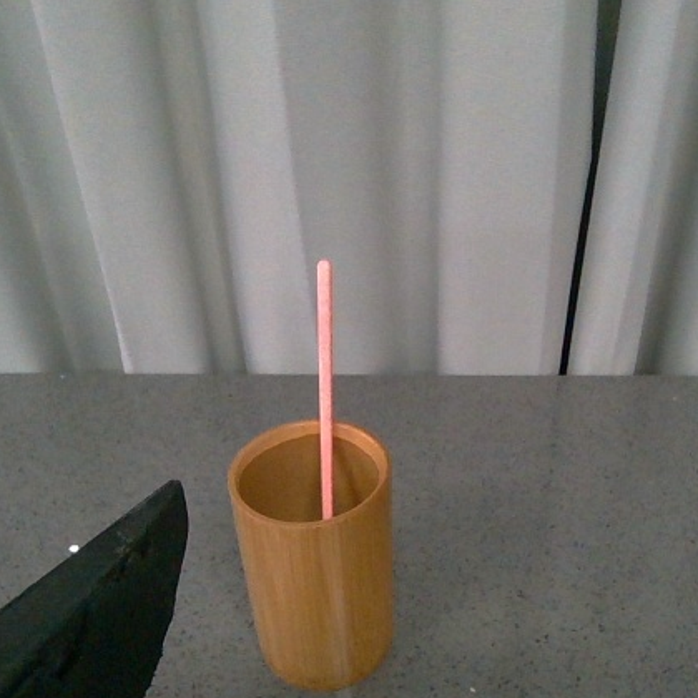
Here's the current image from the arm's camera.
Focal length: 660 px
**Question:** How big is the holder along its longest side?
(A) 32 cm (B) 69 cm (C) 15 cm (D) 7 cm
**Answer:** C

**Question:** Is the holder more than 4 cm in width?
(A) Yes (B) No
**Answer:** A

